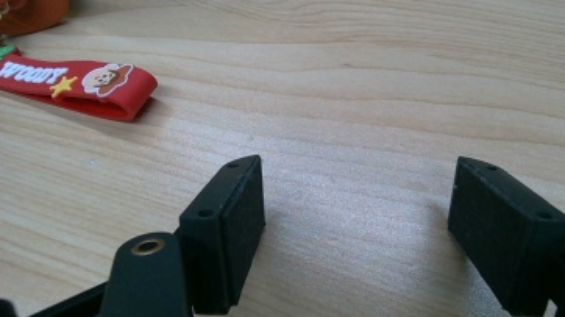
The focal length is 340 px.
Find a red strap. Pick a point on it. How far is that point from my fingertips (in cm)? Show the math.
Where the fingertips would meet: at (357, 189), depth ≈ 11.2 cm
Red strap: at (102, 89), depth ≈ 11.4 cm
Ahead = object depth - fingertip depth = 11.4 - 11.2 = 0.2 cm
Right of the fingertips ≈ -8.6 cm
Down from the fingertips ≈ -3.4 cm
Distance = sqrt(ahead^2 + right^2 + down^2) = sqrt(0.2^2 + (-8.6)^2 + (-3.4)^2) = 9.2 cm
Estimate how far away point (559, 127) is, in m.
0.127
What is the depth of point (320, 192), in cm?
11.3
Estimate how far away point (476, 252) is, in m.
0.081
